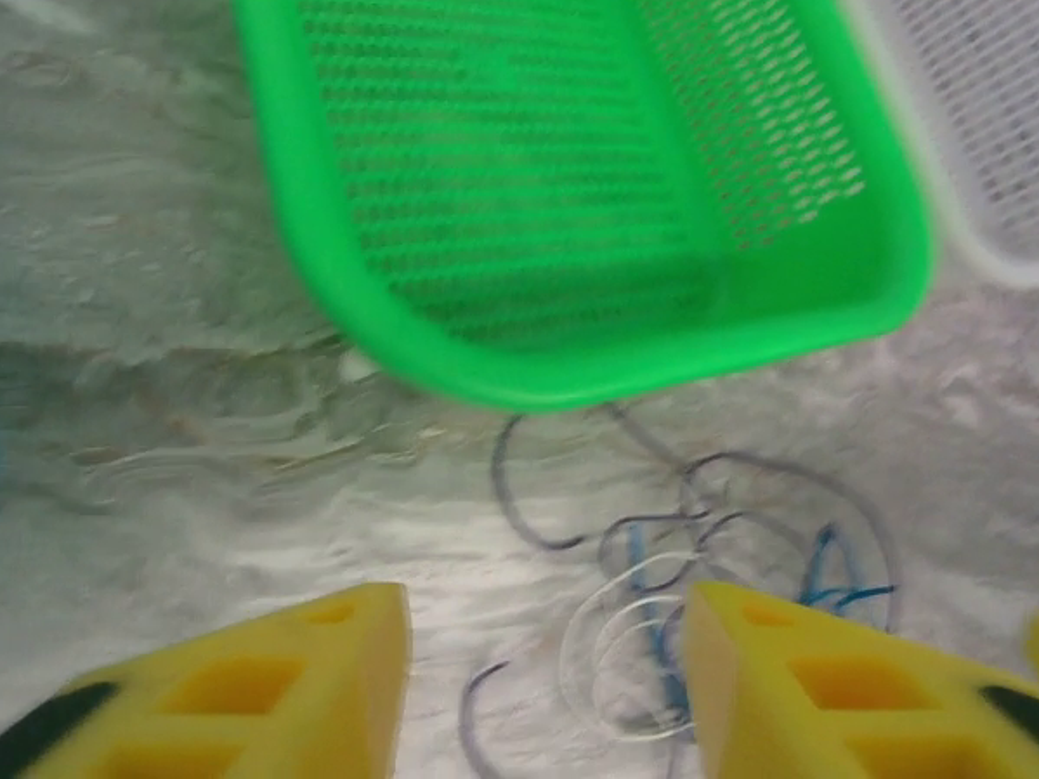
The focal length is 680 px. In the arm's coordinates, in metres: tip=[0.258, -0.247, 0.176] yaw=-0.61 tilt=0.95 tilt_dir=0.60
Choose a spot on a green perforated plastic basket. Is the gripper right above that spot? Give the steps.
Green perforated plastic basket: pixel (580, 377)
Spot straight below the gripper: (334, 644)
Error right in the picture ≈ 0.040 m
Error up in the picture ≈ 0.067 m
Picture right, in the arm's axes = (cos(yaw), sin(yaw)) = (cos(-0.61), sin(-0.61)) = (0.820, -0.573)
Picture up, in the arm's axes = (-sin(yaw), cos(yaw)) = (0.573, 0.820)
Move = error right · picture right + error up · picture up = 0.040 · (0.820, -0.573) + 0.067 · (0.573, 0.820) = (0.071, 0.032) m
Target = tip + move = (0.258, -0.247) + (0.071, 0.032) = (0.329, -0.215) m
Distance to move = √(0.071² + 0.032²) = 0.078 m
Lined up (within 0.02 m)? 0.078 ≥ 0.02, so no
